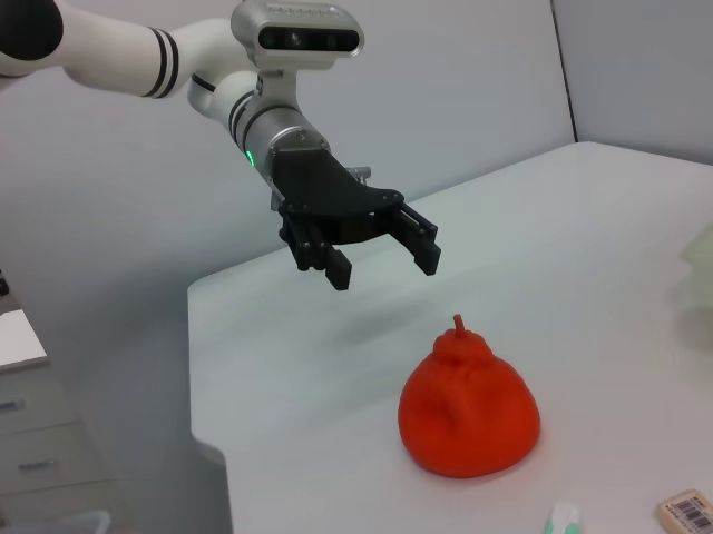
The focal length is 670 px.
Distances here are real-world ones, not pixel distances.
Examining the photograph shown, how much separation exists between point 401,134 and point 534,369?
509 millimetres

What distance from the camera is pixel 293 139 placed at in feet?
1.666

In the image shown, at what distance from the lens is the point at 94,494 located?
1383 mm

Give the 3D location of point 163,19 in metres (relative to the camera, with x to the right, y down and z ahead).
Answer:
(-0.234, -0.290, 0.792)

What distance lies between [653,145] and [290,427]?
60.2 cm

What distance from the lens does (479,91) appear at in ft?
3.026

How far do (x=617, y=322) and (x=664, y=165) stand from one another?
35.5cm

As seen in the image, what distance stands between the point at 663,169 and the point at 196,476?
0.744 metres

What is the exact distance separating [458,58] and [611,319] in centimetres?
51.0

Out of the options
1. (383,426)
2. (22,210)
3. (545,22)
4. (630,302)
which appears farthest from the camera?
(545,22)

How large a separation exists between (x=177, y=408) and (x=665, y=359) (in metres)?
0.689

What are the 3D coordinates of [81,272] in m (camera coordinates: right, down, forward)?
(-0.353, 0.004, 0.851)

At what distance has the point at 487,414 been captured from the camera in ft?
1.265

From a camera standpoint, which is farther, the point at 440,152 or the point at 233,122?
the point at 440,152

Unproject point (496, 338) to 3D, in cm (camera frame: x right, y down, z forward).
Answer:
(10.3, 5.5, 52.7)

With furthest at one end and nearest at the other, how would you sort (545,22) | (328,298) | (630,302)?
1. (545,22)
2. (328,298)
3. (630,302)

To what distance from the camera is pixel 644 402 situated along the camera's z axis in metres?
0.408

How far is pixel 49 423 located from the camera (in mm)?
1308

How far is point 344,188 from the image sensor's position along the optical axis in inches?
18.71

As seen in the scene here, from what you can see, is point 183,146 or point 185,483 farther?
point 185,483

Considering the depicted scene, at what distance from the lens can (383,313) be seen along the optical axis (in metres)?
0.628

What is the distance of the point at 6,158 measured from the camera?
0.789 metres

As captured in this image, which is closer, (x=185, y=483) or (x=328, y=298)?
(x=328, y=298)
